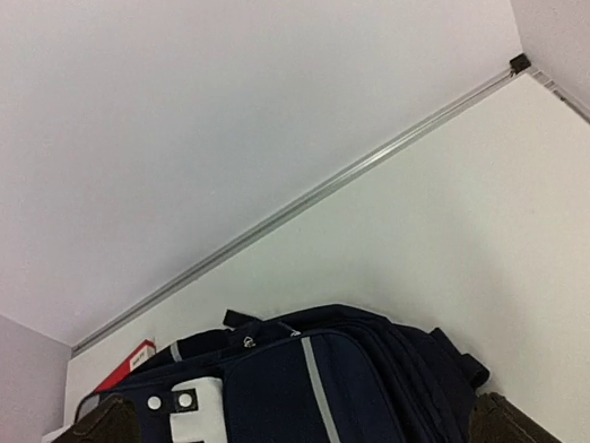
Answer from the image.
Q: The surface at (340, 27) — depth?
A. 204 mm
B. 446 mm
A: B
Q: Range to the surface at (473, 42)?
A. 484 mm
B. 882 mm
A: A
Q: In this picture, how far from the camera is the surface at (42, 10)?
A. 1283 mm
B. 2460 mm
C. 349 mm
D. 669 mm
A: C
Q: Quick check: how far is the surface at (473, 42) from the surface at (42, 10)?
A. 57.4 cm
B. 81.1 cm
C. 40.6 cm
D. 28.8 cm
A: A
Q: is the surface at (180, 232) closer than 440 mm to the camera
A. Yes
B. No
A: B
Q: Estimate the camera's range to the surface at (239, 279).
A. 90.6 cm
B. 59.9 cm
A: B
